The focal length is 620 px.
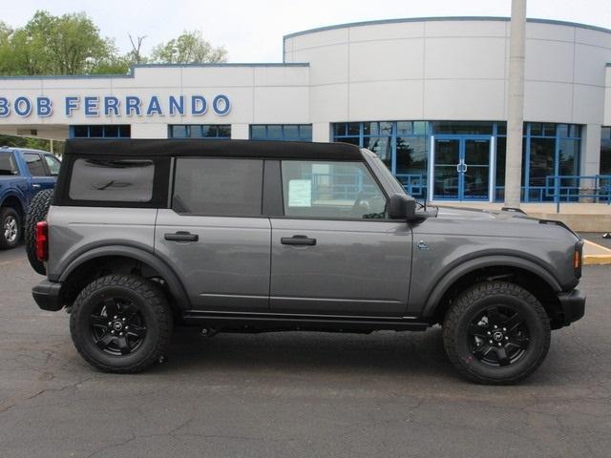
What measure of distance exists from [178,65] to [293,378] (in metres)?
21.3

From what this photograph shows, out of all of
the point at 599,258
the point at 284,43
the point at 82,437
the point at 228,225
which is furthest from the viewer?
the point at 284,43

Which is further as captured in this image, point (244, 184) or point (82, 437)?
point (244, 184)

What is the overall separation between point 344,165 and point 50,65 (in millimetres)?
64623

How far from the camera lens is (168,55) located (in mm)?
71562

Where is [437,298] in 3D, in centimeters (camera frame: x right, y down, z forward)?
(98, 51, 464)

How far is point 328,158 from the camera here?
486 cm

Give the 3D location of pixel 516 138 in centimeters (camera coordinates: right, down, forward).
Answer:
(424, -182, 1259)

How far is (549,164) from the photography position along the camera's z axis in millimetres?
23016

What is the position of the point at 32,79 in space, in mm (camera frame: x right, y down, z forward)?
(-11154, -6114, 25562)

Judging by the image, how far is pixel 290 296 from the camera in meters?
4.75

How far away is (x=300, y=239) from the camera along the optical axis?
4680 millimetres

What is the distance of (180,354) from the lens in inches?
219

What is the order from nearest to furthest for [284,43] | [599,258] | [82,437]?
[82,437]
[599,258]
[284,43]

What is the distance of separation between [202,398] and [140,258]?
3.79 ft

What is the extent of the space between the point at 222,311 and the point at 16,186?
8581mm

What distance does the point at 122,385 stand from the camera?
473 cm

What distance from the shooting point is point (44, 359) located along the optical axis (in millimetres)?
5379

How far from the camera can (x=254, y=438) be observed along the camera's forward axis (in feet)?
12.5

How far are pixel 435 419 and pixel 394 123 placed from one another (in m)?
19.2

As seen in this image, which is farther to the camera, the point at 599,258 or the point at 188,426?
the point at 599,258

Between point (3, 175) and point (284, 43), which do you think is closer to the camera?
point (3, 175)

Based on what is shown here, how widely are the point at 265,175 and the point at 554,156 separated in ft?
67.4
